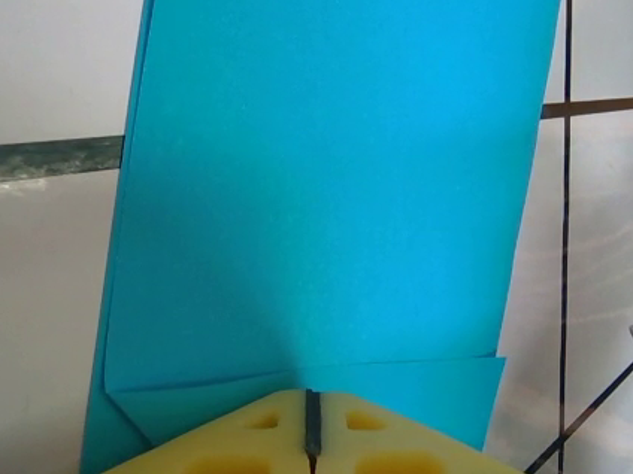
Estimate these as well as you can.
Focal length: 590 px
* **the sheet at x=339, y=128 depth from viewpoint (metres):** 0.10
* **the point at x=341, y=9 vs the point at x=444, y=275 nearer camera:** point at x=341, y=9
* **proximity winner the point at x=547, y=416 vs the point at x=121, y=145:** point at x=121, y=145
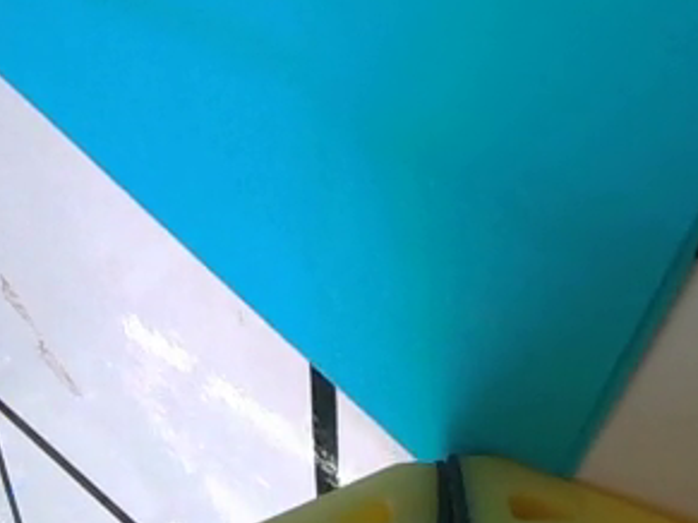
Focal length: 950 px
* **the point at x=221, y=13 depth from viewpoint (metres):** 0.09
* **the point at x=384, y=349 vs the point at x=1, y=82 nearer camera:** point at x=384, y=349
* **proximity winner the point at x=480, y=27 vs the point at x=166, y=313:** point at x=480, y=27
